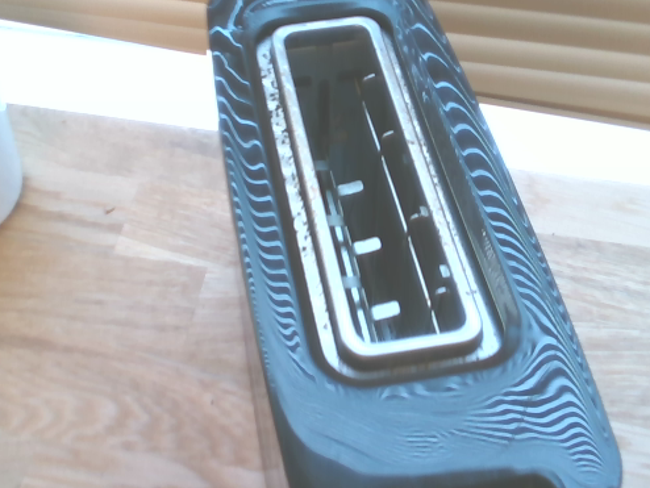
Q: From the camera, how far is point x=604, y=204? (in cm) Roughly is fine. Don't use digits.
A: Forty-five centimetres
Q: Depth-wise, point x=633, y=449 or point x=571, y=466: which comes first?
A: Point x=571, y=466
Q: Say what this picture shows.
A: A dark toaster with a single long, metal-rimmed slot sits on a light wooden surface, with horizontal blinds behind it and part of a white object at the left edge.
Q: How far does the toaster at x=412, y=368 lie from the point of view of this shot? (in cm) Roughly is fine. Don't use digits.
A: Twenty-one centimetres
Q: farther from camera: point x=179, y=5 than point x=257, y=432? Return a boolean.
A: True
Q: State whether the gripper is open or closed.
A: No gripper is visible in the photo, so it can't be said whether it is open or closed.
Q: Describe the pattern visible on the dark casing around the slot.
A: The dark casing shows wavy, pale stripes that look like rippling lines.
